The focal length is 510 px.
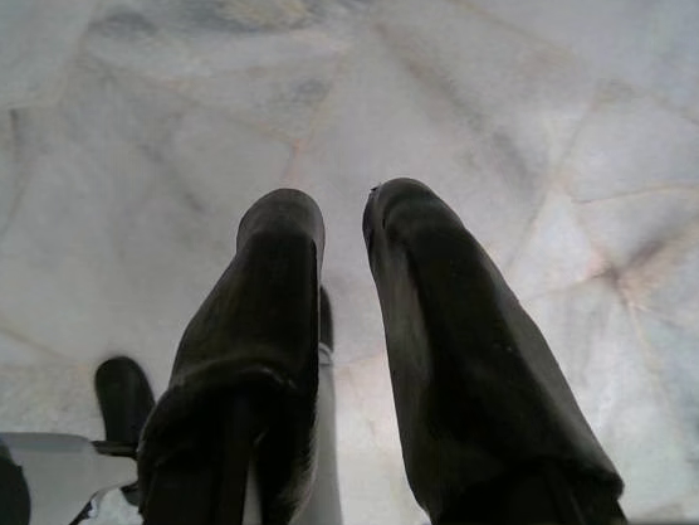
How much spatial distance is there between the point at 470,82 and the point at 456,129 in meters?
0.06

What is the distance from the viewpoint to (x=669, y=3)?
650 mm

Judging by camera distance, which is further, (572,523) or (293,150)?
(293,150)

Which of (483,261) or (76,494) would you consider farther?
(76,494)

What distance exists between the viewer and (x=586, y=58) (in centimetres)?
65.0

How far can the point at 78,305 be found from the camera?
0.66m

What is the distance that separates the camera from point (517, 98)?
0.65 m

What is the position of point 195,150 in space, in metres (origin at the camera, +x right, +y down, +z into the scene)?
(-0.200, -0.145, 0.646)

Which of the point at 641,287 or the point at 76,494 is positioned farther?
the point at 641,287

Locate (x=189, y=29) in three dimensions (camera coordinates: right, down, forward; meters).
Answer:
(-0.207, -0.301, 0.639)

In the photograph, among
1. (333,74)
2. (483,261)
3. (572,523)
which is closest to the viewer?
(572,523)

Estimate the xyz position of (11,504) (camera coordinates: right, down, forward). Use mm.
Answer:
(-227, 162, 331)

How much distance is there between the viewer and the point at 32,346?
0.66m

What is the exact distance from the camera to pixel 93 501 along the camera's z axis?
18.10 inches

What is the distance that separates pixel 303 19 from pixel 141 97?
233mm

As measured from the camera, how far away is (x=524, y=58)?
2.122 ft

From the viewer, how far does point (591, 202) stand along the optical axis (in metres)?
0.66

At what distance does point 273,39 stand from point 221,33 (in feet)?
0.22

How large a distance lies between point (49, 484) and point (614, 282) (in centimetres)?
66.1

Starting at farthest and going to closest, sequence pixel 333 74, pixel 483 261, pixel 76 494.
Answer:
pixel 333 74
pixel 76 494
pixel 483 261

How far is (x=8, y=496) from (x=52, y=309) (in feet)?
1.25

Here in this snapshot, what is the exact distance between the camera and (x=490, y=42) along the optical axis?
25.37 inches

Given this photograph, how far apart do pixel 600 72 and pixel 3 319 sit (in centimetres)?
84.6
